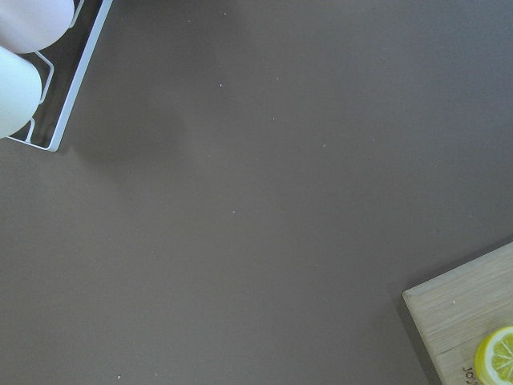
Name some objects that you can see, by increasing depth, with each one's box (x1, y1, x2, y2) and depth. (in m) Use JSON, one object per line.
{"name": "white cup", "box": [0, 47, 42, 138], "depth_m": 0.298}
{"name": "white cup", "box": [0, 0, 75, 53], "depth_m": 0.299}
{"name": "yellow lemon half", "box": [475, 326, 513, 385], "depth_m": 0.344}
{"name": "wooden cutting board", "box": [403, 243, 513, 385], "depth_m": 0.365}
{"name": "white dish rack", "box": [9, 0, 113, 152], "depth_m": 0.389}

